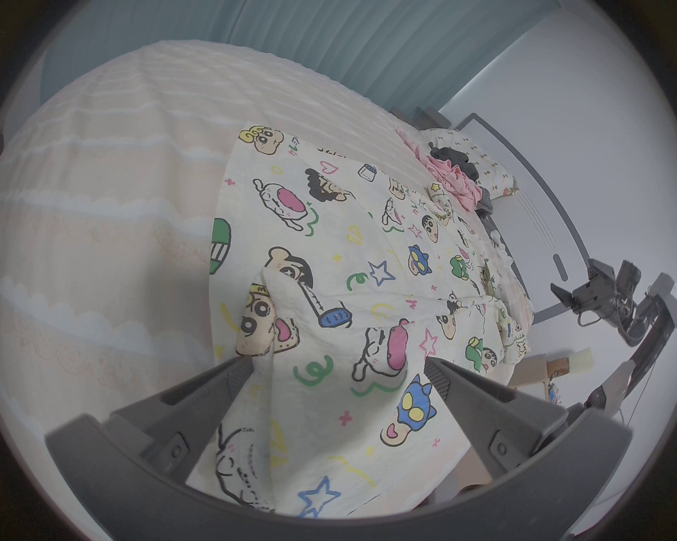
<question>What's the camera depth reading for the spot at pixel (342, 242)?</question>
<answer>15.4 cm</answer>
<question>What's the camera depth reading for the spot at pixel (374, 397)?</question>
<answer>8.6 cm</answer>
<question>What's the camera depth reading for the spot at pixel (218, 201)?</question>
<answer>11.0 cm</answer>
